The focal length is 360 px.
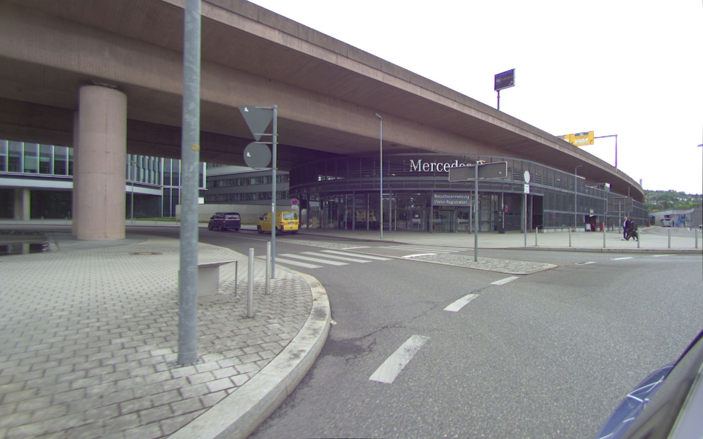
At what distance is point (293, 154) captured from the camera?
4240 cm

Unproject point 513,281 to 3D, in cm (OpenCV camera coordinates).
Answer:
(395, 151, 864)

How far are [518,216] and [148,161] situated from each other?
60477 mm

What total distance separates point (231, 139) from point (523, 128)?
30722 millimetres

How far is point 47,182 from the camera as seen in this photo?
51.8 m

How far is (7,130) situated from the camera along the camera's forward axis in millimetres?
28561

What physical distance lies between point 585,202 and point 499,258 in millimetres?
45268

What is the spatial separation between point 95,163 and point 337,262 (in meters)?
13.6

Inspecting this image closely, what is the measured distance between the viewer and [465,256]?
13.4 meters

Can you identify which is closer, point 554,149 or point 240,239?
point 240,239

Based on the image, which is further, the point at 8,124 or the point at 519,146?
the point at 519,146

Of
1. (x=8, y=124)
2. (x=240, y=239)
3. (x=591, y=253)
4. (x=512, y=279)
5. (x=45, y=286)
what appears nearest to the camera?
(x=45, y=286)

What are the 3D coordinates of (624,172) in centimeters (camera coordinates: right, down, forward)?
(5623, -830, 7366)

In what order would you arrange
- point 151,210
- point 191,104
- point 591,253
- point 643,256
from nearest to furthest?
point 191,104 → point 643,256 → point 591,253 → point 151,210

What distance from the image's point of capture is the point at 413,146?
3353 cm

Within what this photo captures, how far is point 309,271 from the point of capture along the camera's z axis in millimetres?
10045

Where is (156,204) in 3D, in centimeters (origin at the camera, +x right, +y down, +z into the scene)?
(-3538, -188, 6773)

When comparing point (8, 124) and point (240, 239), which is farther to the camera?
point (8, 124)

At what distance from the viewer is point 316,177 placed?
3845 cm

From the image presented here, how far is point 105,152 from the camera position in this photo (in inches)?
701

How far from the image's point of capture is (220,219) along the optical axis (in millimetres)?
36391

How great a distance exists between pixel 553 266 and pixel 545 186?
3237 centimetres

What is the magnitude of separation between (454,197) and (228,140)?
23.3 meters
